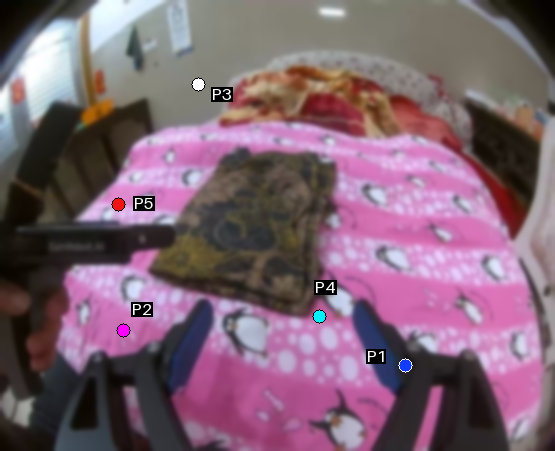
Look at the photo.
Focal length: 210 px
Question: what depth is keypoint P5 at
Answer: 39.9 centimetres

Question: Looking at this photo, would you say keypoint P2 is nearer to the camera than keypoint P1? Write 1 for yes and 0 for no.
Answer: 0

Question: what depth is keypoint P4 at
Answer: 21.7 centimetres

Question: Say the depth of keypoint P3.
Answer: 116.5 centimetres

